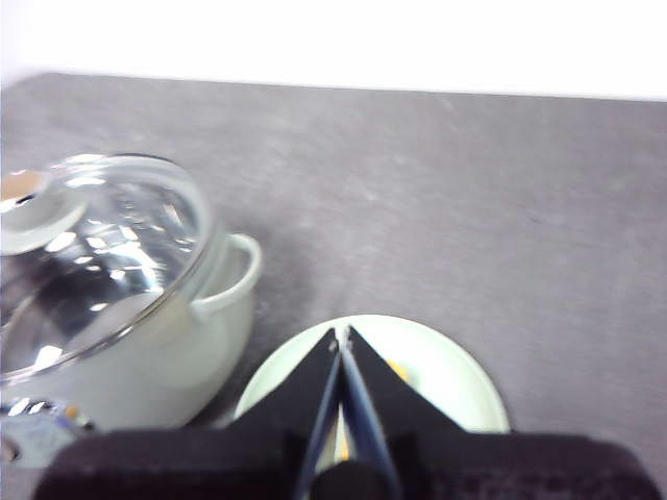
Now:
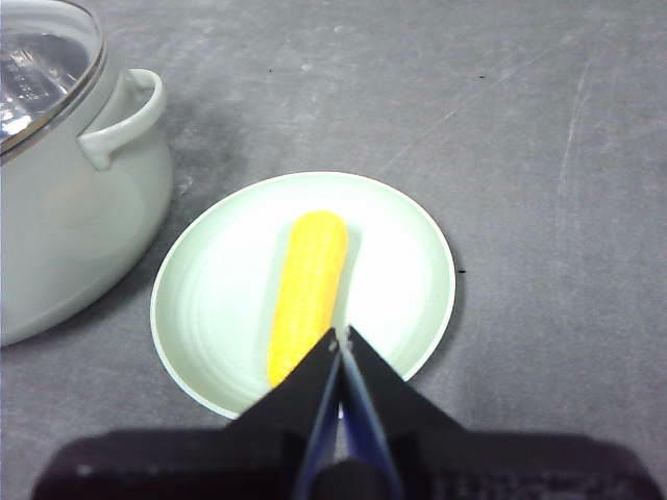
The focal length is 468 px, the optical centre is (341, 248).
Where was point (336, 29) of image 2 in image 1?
[399, 160]
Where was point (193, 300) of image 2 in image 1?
hidden
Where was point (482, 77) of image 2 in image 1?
[534, 221]
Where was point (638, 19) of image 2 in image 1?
out of view
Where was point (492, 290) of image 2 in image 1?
hidden
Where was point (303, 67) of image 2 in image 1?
[369, 197]
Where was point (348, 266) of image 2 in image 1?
hidden
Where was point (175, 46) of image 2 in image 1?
[257, 167]
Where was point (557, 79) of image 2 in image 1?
[607, 229]
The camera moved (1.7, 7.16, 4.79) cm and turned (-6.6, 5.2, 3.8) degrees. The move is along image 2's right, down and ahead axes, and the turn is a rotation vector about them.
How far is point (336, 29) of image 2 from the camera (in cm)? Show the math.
Same point in image 1: (399, 160)
Lens distortion: small
Corrected for the turn = (399, 160) rotated by (6.6, -5.2, -3.8) degrees = (349, 101)
Disparity in y = 101 - 29 = 72 px
Pixels from centre = 101 - 248 = -147 px
Depth = (focal length * move down - pixels from centre * move ahead) / disparity = (468 * 7.16 - (-147) * 4.79) / 72 = (3350.88 - (-704.13)) / 72 = 4055.01 / 72 = 56.3 cm
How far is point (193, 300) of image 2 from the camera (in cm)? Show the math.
Same point in image 1: hidden, so can't triangulate
Depth ≈ 33.1 cm
